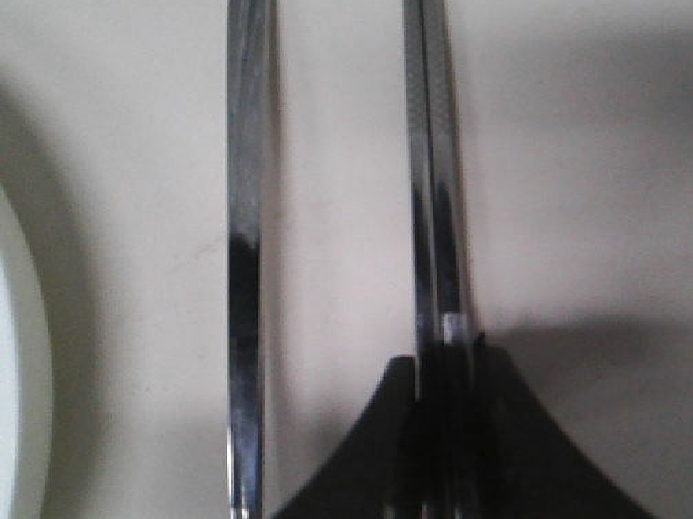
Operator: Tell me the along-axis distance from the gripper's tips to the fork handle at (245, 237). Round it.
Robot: 1 in more.
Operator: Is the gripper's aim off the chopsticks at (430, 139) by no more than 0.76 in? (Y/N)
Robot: N.
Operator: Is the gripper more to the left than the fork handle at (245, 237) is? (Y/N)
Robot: N.
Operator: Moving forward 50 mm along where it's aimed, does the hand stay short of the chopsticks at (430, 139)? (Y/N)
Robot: N.
